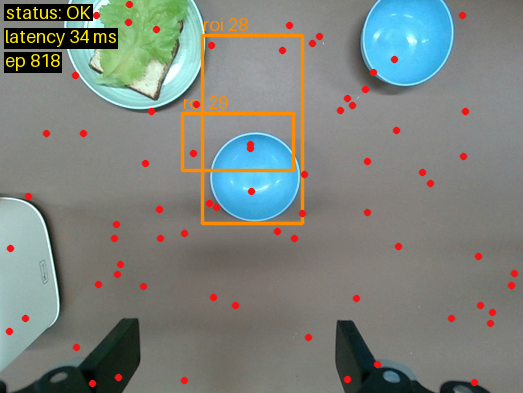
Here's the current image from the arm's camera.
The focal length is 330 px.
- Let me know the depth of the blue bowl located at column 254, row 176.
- 54.2 cm
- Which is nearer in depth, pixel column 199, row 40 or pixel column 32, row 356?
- Pixel column 199, row 40
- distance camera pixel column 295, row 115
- 54.0 cm
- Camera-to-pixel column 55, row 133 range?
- 52.1 cm
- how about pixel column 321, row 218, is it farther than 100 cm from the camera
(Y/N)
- N
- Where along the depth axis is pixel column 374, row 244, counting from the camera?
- 58.6 cm
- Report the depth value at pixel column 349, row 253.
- 58.7 cm
